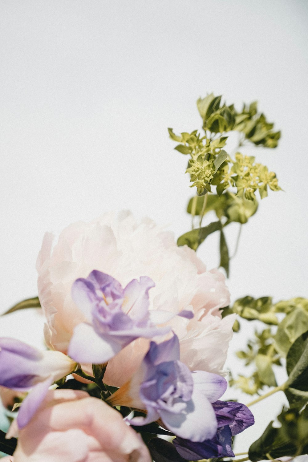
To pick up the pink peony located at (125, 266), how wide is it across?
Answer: around 125 millimetres
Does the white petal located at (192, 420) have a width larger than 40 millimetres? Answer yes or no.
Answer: no
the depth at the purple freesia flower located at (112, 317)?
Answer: around 305 millimetres
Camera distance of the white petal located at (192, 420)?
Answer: around 312 millimetres
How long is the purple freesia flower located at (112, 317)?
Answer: around 62 millimetres
